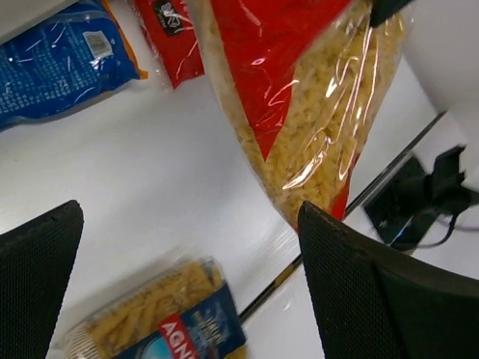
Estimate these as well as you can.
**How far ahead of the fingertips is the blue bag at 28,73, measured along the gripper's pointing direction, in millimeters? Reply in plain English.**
About 228 millimeters along the axis.

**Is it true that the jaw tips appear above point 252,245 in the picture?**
Yes.

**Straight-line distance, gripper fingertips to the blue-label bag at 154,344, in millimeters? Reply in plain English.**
250 millimeters in a straight line.

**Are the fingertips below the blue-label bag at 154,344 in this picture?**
No.

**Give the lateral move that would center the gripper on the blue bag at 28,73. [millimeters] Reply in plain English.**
Looks like 172 millimeters left.

